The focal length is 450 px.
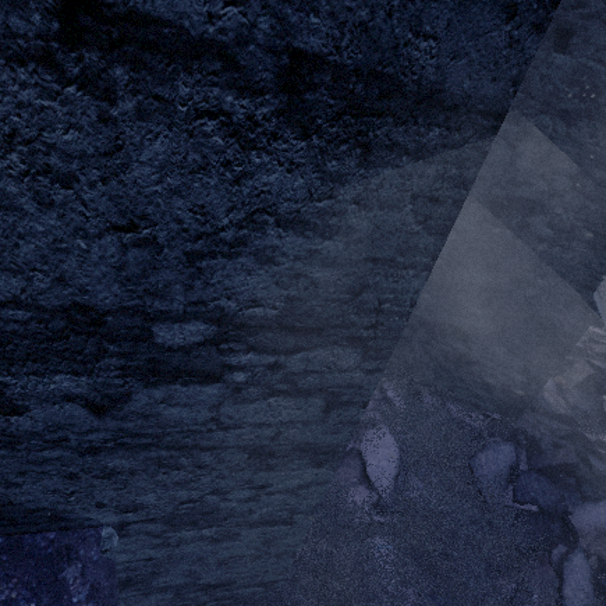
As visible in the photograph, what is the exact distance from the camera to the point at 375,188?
1428mm

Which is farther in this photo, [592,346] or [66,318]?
[592,346]

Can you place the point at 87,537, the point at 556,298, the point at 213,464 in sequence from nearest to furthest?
the point at 213,464
the point at 87,537
the point at 556,298

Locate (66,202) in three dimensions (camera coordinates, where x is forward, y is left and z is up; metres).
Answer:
(1.28, 0.67, 0.29)

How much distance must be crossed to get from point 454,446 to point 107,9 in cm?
525

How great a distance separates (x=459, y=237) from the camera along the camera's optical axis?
186 inches

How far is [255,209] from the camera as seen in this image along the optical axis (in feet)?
4.60

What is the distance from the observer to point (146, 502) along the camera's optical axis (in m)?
2.46

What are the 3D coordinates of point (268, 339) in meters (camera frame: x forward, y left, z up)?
(1.81, 0.14, -0.14)

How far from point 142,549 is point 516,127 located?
4439 mm

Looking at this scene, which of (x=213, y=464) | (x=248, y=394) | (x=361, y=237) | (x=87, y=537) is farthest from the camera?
(x=87, y=537)

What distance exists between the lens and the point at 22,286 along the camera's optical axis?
1.44 meters

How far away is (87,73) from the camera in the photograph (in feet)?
3.51

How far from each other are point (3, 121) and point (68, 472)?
1.64 meters

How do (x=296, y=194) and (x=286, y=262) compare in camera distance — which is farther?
(x=286, y=262)

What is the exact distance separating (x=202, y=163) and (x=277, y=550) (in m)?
2.91

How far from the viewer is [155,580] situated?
3.16 meters

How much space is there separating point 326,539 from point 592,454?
3384 millimetres

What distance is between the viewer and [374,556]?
13.0 feet

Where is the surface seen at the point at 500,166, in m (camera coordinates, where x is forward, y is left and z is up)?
(4.20, -1.93, 1.34)

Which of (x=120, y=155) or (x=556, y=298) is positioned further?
(x=556, y=298)

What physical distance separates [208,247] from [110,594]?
359cm

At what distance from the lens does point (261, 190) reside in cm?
136
